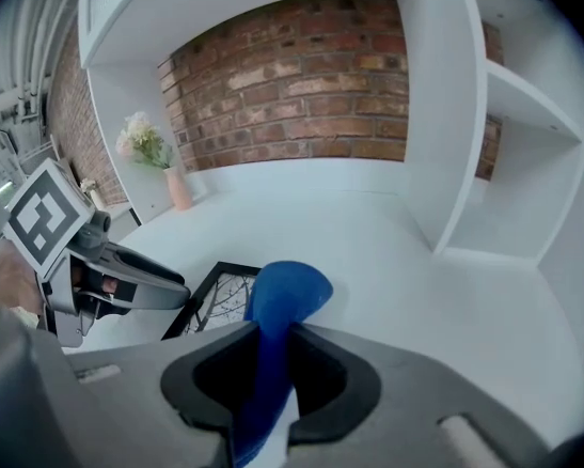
Distance (the blue cloth near (286, 292), the point at (362, 246)) (centimeters): 16.2
Distance (the point at (127, 280), the point at (161, 181)) (centimeters): 47.9
Distance (the point at (234, 271), the point at (379, 213)) (centimeters): 28.6
Distance (the point at (204, 341), the point at (281, 117)) (centimeters): 52.4
the blue cloth near (286, 292) z-depth (centimeters): 11.1
the point at (161, 181) distance from viewpoint (centimeters): 41.6
camera range to the point at (379, 213) (centimeters): 30.5
distant one of the point at (234, 271), the point at (204, 341): point at (234, 271)
